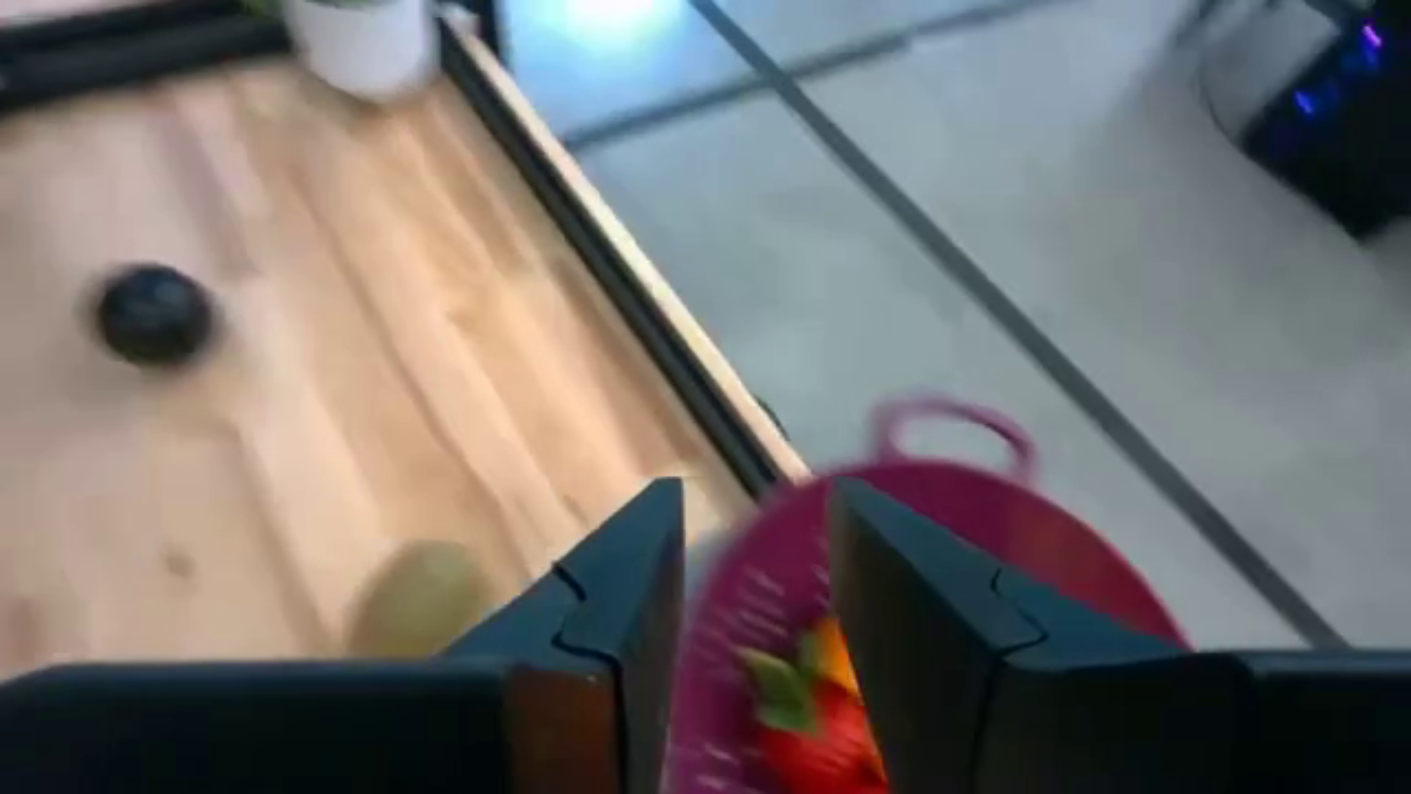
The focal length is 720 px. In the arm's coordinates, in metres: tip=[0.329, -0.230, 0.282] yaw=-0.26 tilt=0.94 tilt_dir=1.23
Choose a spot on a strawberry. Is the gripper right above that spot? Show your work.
Strawberry: at (788, 689)
Where the gripper would land: (701, 664)
Offset right in the picture: about 0.027 m
Offset up in the picture: about -0.002 m
Picture right, in the arm's axes = (cos(yaw), sin(yaw)) = (cos(-0.26), sin(-0.26)) = (0.966, -0.257)
Picture up, in the arm's axes = (-sin(yaw), cos(yaw)) = (0.257, 0.966)
Move = offset right * picture right + offset up * picture up = 0.027 * (0.966, -0.257) + (-0.002) * (0.257, 0.966) = (0.026, -0.009) m
Target = tip + move = (0.329, -0.230) + (0.026, -0.009) = (0.355, -0.239) m
Length of the move = sqrt(0.026^2 + (-0.009)^2) = 0.028 m
Lined up (within 0.02 m)? 0.028 >= 0.02, so no
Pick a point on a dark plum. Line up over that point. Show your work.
Dark plum: at (153, 314)
Where the gripper would land: (701, 664)
Offset right in the picture: about -0.283 m
Offset up in the picture: about 0.200 m
Picture right, in the arm's axes = (cos(yaw), sin(yaw)) = (cos(-0.26), sin(-0.26)) = (0.966, -0.257)
Picture up, in the arm's axes = (-sin(yaw), cos(yaw)) = (0.257, 0.966)
Move = offset right * picture right + offset up * picture up = -0.283 * (0.966, -0.257) + 0.200 * (0.257, 0.966) = (-0.222, 0.266) m
Target = tip + move = (0.329, -0.230) + (-0.222, 0.266) = (0.107, 0.036) m
Length of the move = sqrt((-0.222)^2 + 0.266^2) = 0.346 m
Lined up before the move (within 0.02 m)? 0.346 >= 0.02, so no
